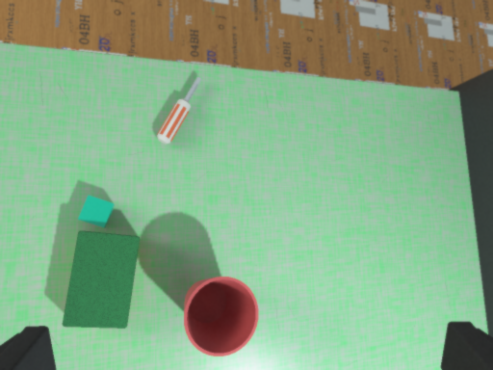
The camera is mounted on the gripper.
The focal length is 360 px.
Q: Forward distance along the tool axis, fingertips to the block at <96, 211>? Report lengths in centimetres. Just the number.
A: 27.5
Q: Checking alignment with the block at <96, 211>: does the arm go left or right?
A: left
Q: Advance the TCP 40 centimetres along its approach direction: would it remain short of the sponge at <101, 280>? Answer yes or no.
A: No
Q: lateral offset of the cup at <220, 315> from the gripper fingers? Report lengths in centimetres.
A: left 3.1
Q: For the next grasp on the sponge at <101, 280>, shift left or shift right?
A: left
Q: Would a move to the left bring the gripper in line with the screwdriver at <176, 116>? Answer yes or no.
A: Yes
